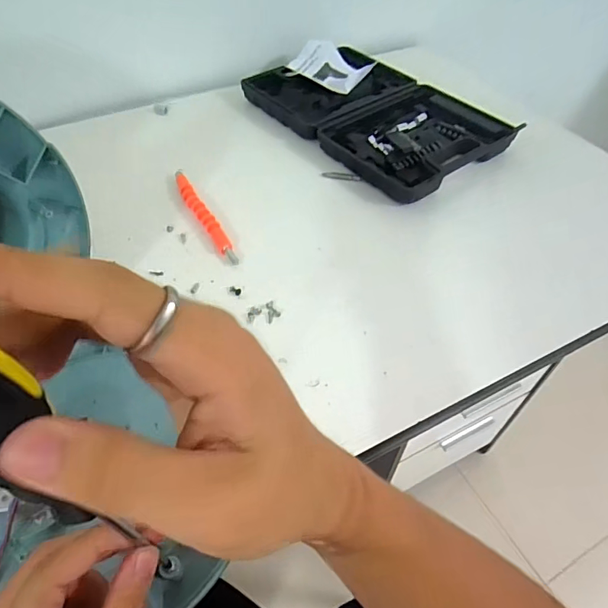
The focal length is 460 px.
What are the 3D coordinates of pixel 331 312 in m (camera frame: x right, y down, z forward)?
(0.026, 0.008, 0.438)

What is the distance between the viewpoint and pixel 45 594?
8.05 inches

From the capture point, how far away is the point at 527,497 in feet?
3.287

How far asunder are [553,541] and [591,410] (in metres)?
0.297

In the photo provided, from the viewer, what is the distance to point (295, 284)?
458mm

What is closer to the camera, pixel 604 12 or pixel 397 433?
pixel 397 433

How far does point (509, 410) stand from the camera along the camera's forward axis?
0.895 meters

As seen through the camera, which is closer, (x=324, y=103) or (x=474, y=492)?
(x=324, y=103)

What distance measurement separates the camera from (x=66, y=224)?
390 mm

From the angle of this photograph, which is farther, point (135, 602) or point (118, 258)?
point (118, 258)

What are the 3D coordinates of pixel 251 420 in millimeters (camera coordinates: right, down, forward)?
(-16, 36, 143)

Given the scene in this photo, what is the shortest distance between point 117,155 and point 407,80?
417 millimetres

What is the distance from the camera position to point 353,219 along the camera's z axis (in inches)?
20.48

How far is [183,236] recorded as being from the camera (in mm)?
501

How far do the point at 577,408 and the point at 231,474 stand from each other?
1.122 meters

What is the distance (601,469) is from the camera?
39.45 inches

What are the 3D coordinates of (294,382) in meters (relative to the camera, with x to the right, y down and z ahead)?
(-0.008, 0.065, 0.385)

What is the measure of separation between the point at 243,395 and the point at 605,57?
4.035 feet

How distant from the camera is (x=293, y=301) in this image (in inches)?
17.48

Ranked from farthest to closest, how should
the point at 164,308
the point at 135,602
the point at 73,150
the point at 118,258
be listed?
the point at 73,150 > the point at 118,258 > the point at 135,602 > the point at 164,308

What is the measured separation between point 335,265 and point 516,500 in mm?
835

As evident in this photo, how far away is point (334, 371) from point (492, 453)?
2.719 ft

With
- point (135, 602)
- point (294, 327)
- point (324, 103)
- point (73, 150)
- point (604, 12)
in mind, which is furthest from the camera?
point (604, 12)
